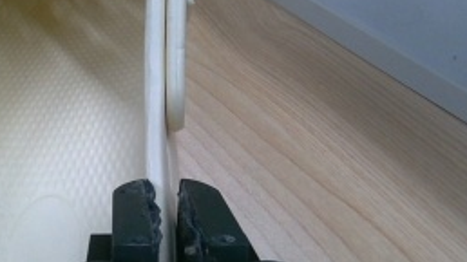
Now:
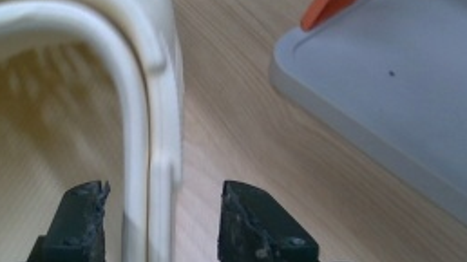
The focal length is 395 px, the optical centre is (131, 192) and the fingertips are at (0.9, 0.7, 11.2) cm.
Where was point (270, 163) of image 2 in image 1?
[256, 53]
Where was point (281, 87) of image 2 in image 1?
out of view
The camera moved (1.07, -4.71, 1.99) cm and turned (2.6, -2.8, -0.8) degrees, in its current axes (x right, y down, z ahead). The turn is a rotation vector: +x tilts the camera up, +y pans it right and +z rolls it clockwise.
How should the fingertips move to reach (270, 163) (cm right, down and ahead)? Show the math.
Same point in image 1: (256, 53)
Lens distortion: small
With the camera's turn undone = (256, 53) rotated by (-2.6, 2.8, 0.8) degrees = (277, 73)
Disparity in y = 73 − 163 = -90 px
Pixels from centre = 73 − 192 = -119 px
Depth = (focal length × move down − pixels from centre × move ahead) ÷ disparity = (395 × (-4.71) − (-119) × 1.99) ÷ (-90) = (-1860.45 − (-236.81)) ÷ (-90) = -1623.64 ÷ (-90) = 18.0 cm
Right of the camera = (x − centre x) × depth ÷ focal length = (270 − 131) × 18.0 ÷ 395 = 6.3 cm
Down from the camera = (y − centre y) × depth ÷ focal length = (163 − 192) × 18.0 ÷ 395 = -1.3 cm
Offset = (right, down, depth) − fingertips = (6.3, -1.3, 18.0) − (0.9, 0.7, 11.2) = (5.4, -2.0, 6.8) cm
Between the fingers? no
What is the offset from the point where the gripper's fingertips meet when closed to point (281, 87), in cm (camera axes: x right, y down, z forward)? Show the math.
Same point in image 1: out of view, so can't triangulate
Depth by eye ≈ 19.6 cm
Right of the camera = (x − centre x) × depth ÷ focal length = (281 − 131) × 19.6 ÷ 395 = 7.4 cm
Down from the camera = (y − centre y) × depth ÷ focal length = (87 − 192) × 19.6 ÷ 395 = -5.2 cm
Offset = (right, down, depth) − fingertips = (7.4, -5.2, 19.6) − (0.9, 0.7, 11.2) = (6.5, -5.9, 8.4) cm
Between the fingers? no
